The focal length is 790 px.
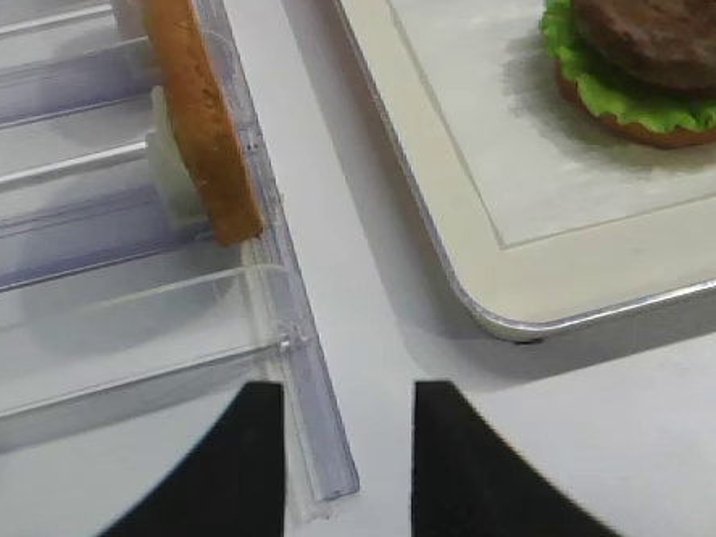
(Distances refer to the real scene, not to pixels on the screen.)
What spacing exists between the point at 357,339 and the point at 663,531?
0.461 feet

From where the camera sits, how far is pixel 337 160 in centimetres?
40.8

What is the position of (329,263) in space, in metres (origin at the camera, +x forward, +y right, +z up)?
(0.372, -0.013, 0.002)

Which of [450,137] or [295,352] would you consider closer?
[295,352]

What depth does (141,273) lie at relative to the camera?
37.2 cm

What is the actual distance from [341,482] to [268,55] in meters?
0.253

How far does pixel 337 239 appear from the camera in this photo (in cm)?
37.9

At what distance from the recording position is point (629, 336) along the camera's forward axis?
0.344 meters

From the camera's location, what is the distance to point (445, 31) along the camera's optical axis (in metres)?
0.447

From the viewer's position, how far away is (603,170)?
0.386 meters

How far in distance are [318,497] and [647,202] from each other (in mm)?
203

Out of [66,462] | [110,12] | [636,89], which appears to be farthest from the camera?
[110,12]

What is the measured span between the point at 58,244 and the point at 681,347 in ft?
0.951

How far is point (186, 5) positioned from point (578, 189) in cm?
19.9

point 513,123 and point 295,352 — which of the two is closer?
point 295,352

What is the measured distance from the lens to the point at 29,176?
405 mm

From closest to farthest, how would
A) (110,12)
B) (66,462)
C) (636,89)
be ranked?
(66,462) → (636,89) → (110,12)

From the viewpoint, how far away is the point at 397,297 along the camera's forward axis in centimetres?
36.0

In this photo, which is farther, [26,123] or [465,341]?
[26,123]

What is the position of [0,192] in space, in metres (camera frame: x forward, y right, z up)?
(0.400, -0.181, 0.039)

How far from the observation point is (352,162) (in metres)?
0.407

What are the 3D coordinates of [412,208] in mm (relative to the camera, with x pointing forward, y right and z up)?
(388, 27, 29)

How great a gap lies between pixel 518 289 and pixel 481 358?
0.112 feet
